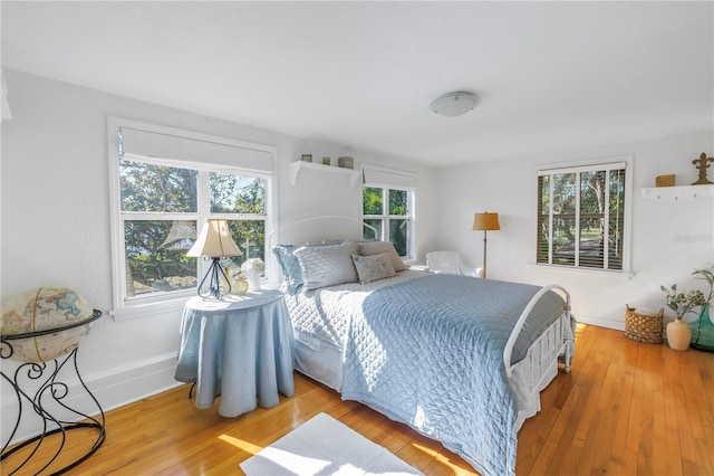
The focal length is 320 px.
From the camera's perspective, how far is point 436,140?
3549 millimetres

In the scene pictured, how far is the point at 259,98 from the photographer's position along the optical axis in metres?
2.34

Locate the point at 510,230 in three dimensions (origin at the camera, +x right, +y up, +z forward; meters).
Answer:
(2.24, 0.11, 4.60)

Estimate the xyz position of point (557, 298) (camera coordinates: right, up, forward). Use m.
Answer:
(1.58, -0.48, 2.49)

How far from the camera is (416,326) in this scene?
1940 millimetres

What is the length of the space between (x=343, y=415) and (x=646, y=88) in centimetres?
310

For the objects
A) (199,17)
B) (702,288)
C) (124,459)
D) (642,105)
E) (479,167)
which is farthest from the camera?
(479,167)

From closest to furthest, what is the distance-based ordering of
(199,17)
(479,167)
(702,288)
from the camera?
(199,17), (702,288), (479,167)

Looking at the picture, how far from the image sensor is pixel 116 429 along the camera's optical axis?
202cm

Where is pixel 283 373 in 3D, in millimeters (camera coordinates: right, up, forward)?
(-548, -1017, 2363)

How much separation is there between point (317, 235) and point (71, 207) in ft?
6.84

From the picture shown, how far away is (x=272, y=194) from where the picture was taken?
10.3 ft

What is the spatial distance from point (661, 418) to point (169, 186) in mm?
3954

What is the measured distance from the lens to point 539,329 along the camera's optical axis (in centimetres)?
201

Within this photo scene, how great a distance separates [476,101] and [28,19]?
98.3 inches

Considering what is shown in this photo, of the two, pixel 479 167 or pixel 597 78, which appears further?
pixel 479 167

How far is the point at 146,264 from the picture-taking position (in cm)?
248

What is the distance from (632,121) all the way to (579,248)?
1.72 m

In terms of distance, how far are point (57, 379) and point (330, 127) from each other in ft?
9.22

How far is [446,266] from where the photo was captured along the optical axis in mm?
4730

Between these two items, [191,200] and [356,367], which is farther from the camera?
[191,200]

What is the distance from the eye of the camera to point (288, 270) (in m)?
2.86
